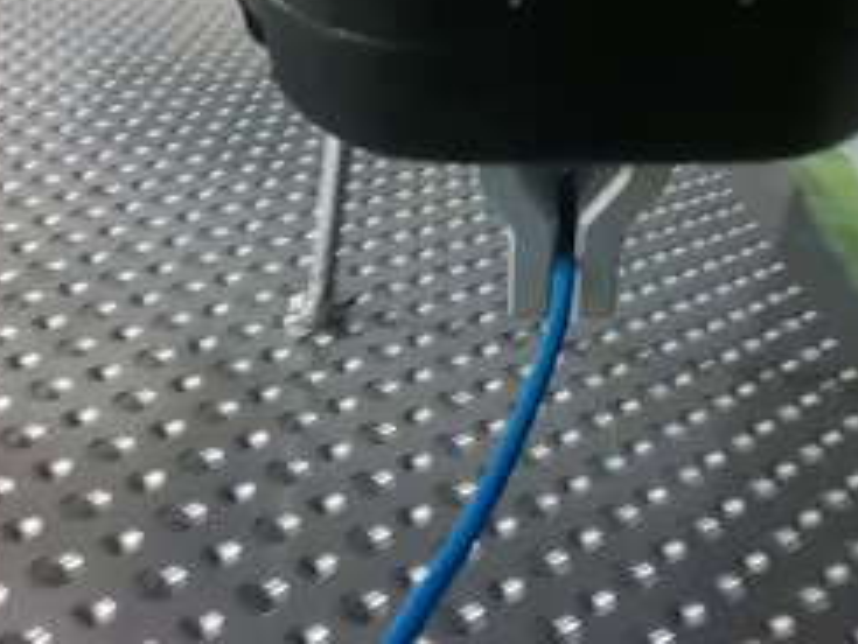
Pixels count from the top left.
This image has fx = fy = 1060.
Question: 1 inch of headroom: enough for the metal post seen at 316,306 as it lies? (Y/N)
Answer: N

